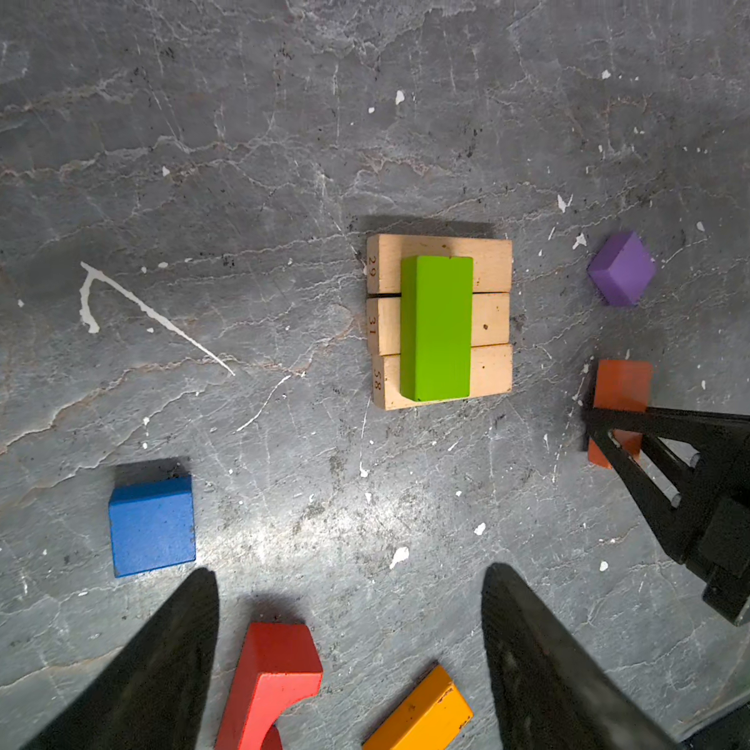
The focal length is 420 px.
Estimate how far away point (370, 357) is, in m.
0.208
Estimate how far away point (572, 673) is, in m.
0.061
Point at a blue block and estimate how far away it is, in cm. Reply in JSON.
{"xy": [150, 509], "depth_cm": 16.4}
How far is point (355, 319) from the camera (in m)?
0.203
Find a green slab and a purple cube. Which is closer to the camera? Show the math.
Green slab: pixel (437, 279), depth ≈ 18.4 cm
Purple cube: pixel (621, 267), depth ≈ 24.2 cm
Comparison: 18.4 < 24.2
Answer: green slab
